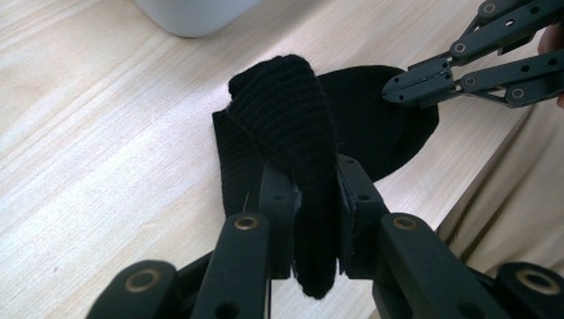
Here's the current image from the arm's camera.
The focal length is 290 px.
Q: camera to the tabletop near (100,133) distance pls
Write numbers in words.
A: Sixteen centimetres.
Q: What's the camera depth reading for the spot at pixel (44,198)? Write numbers in words.
A: Fifteen centimetres.
Q: Can you tell how far the spot at pixel (67,245) is from the camera? Write numbers in words.
A: Fifteen centimetres.
Q: Quick one: depth of the spot at pixel (495,259)? Write numbers in words.
A: Thirty-five centimetres.
Q: For this image, determine the depth of the spot at pixel (262,31). Write numbers in words.
A: Twenty centimetres.
Q: What's the 3D distance the spot at pixel (44,198) to the tabletop near (100,133)? Write numbers in words.
A: Four centimetres.
